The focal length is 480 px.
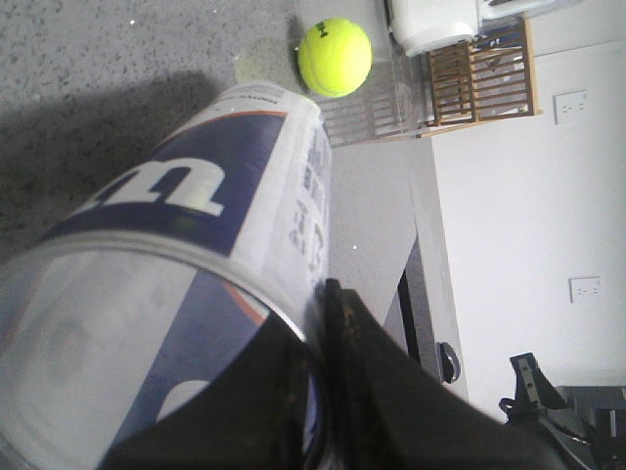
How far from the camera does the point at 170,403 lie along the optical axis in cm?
14.8

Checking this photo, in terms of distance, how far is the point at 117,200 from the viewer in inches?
3.93

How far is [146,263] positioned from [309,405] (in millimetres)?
92

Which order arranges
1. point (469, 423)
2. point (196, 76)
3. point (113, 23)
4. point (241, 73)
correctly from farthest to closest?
point (241, 73)
point (196, 76)
point (113, 23)
point (469, 423)

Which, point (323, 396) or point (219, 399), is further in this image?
point (323, 396)

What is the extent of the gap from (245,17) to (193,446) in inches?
11.98

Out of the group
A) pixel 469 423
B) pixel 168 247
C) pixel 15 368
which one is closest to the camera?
pixel 469 423

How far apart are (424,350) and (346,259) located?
59.8 cm

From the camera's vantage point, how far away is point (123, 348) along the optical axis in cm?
15.3

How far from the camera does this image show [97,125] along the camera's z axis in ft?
0.618

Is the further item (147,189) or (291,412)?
(147,189)

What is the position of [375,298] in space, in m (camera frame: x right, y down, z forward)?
(0.076, 0.101, 0.592)

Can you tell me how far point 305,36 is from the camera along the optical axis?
15.47 inches

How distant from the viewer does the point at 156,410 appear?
0.145 m

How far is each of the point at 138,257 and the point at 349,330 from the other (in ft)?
0.344

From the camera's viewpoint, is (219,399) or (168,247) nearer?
(219,399)

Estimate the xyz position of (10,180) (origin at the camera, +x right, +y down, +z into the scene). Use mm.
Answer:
(-95, -11, 153)

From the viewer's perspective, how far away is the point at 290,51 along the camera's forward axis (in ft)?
1.271

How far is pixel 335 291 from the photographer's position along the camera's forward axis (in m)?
0.111

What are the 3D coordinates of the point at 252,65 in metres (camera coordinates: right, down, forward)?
(-0.040, -0.100, 0.321)

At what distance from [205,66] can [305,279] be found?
0.195m

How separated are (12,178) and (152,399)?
0.267ft

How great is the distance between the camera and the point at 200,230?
0.311ft
